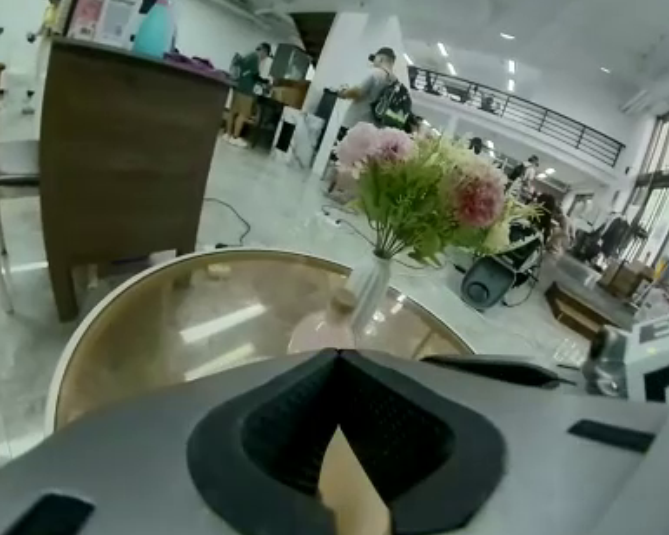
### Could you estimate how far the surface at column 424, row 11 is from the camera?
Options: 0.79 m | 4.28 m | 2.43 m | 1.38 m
2.43 m

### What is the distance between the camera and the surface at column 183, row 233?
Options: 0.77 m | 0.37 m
0.77 m

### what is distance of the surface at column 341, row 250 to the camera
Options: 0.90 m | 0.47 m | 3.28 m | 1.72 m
1.72 m

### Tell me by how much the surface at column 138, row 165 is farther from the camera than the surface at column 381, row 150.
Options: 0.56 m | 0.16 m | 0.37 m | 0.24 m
0.24 m

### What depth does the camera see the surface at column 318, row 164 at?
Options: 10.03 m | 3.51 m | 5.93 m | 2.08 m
3.51 m

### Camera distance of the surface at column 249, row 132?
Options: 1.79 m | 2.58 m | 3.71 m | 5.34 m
3.71 m

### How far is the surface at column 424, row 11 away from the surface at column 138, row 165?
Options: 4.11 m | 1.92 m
4.11 m

